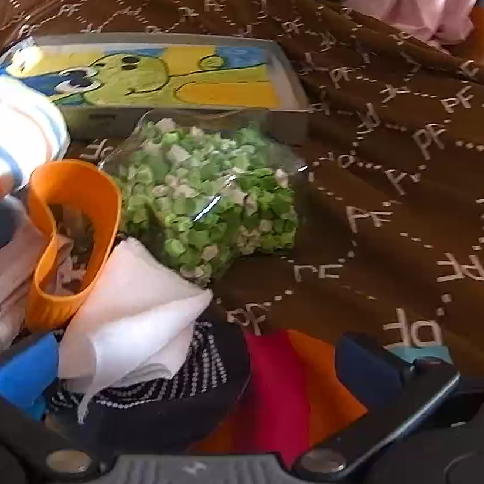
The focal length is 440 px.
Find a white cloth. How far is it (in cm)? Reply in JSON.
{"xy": [133, 327], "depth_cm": 18.3}
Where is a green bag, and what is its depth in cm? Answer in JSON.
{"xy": [215, 193], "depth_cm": 27.7}
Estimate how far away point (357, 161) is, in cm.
35.0
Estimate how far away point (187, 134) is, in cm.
32.6
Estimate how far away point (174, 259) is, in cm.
26.3
